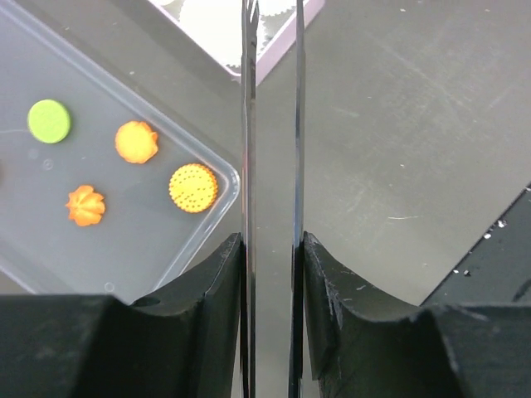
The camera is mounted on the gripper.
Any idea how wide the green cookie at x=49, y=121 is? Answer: roughly 4.8 centimeters
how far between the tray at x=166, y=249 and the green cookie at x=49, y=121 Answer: roughly 18.0 centimeters
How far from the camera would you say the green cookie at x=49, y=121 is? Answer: roughly 33.5 centimeters
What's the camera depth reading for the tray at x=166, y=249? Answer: roughly 34.4 centimeters
